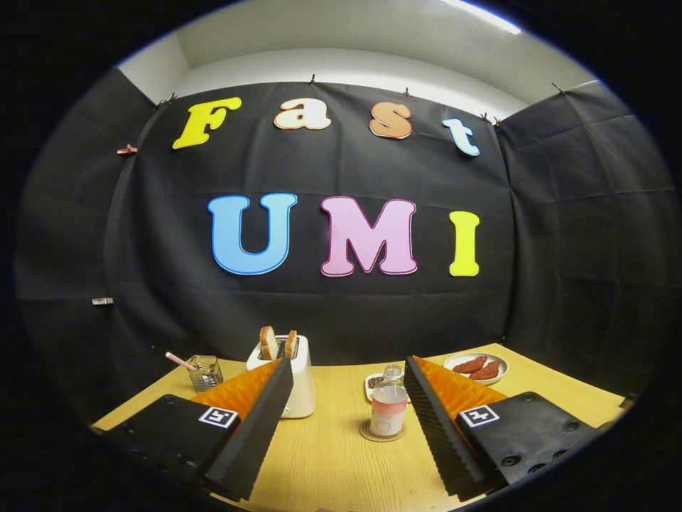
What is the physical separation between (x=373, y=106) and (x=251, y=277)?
3.081ft

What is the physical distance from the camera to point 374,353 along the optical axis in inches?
29.48

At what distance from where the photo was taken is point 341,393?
0.472m

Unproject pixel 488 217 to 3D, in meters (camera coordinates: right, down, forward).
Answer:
(0.655, -0.208, 0.879)

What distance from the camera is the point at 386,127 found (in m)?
0.818

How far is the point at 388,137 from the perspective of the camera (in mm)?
812

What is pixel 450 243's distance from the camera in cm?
82.8

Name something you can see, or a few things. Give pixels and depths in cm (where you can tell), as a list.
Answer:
- round brown coaster (367, 434): 30.9 cm
- clear glass cup (205, 372)
- white plate (477, 367): 52.4 cm
- small dish (374, 384)
- white toaster (302, 384): 36.2 cm
- wooden table (333, 455)

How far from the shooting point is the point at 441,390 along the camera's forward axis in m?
0.090

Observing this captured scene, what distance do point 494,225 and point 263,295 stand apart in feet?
3.291

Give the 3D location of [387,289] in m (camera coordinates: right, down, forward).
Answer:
(0.156, 0.130, 0.766)

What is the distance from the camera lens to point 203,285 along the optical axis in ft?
2.141

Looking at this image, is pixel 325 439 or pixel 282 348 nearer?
pixel 325 439

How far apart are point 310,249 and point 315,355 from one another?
407 millimetres

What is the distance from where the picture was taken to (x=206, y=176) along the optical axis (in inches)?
26.39

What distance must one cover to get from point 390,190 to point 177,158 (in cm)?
83.4

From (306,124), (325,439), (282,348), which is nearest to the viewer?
(325,439)
